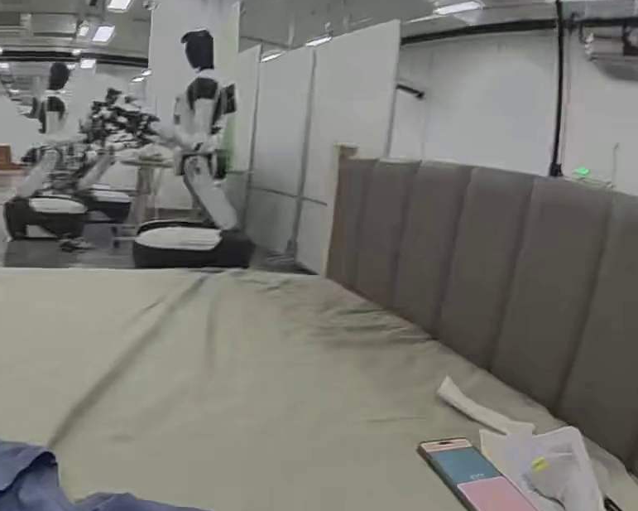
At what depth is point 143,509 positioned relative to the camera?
0.286 meters

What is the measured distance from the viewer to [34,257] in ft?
10.308

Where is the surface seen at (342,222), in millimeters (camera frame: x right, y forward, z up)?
(68, 1330, 91)

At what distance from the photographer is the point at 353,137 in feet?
10.659

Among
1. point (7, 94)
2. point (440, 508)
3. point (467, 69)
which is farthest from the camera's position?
point (467, 69)

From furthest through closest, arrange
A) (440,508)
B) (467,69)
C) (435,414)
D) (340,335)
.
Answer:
1. (467,69)
2. (340,335)
3. (435,414)
4. (440,508)

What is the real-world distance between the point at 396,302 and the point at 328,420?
23.08 inches

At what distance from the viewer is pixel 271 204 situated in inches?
168.81

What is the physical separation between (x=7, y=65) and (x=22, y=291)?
8.121m

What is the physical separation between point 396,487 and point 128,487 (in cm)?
26.4

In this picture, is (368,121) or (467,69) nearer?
(368,121)

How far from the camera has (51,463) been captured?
1.040 ft

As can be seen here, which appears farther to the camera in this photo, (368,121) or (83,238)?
(83,238)

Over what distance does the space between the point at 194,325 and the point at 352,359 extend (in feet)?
0.903

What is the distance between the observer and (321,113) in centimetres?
360.7

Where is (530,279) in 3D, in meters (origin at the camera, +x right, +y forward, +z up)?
(0.371, 0.797, -0.024)

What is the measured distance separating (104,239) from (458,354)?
3.785 meters

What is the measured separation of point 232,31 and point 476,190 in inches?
134.41

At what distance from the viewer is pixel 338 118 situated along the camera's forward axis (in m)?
3.402

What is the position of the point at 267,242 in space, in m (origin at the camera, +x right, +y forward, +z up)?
(-0.459, 4.318, 0.120)

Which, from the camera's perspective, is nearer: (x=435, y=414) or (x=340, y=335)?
(x=435, y=414)

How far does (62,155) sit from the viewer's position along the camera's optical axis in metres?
3.683

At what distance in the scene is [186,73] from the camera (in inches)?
238.37
